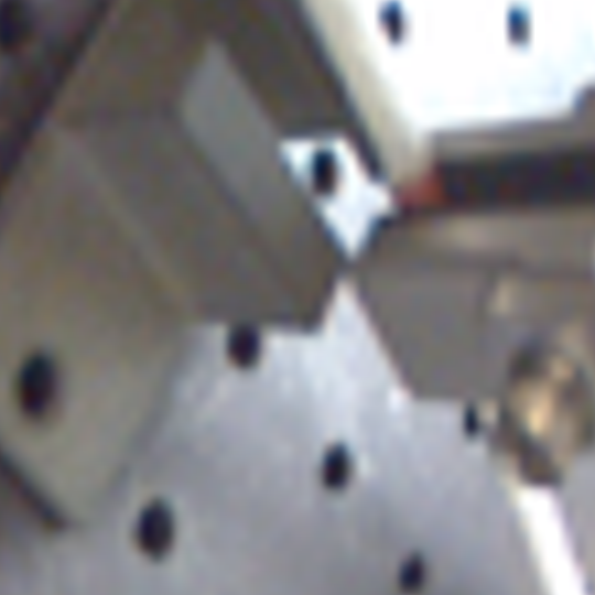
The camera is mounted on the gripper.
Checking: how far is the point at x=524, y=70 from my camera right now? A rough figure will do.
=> 200 mm
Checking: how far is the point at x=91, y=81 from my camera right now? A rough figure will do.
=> 131 mm
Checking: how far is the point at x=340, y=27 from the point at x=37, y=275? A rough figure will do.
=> 41 mm
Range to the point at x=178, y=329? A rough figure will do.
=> 145 mm
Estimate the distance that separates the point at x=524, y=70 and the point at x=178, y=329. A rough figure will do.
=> 86 mm
